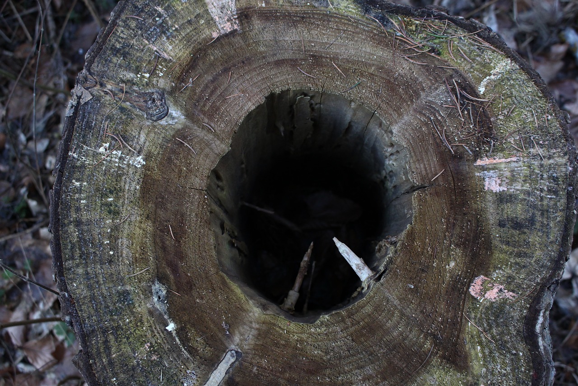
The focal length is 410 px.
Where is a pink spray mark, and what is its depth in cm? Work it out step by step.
Pixel: (489, 290)
Edge pixels: (470, 285), (516, 295)
Apparent size = √((516 - 470)² + (295 - 285)²) = 47 px
Real size ≈ 4.0 cm
Depth = focal length · real size / apparent size = 410 · 4.0 / 47 = 34.9 cm
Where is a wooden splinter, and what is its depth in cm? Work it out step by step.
Pixel: (297, 282)
Edge pixels: (286, 311), (313, 243)
Apparent size = √((313 - 286)² + (311 - 243)²) = 73 px
Real size ≈ 6.9 cm
Depth = focal length · real size / apparent size = 410 · 6.9 / 73 = 38.8 cm
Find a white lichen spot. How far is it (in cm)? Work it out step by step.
Pixel: (495, 74)
Edge pixels: (478, 90), (509, 59)
Apparent size = √((509 - 478)² + (90 - 59)²) = 44 px
Real size ≈ 3.9 cm
Depth = focal length · real size / apparent size = 410 · 3.9 / 44 = 36.3 cm
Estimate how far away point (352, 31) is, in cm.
38.2
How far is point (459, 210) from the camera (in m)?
0.352
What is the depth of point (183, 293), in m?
0.336
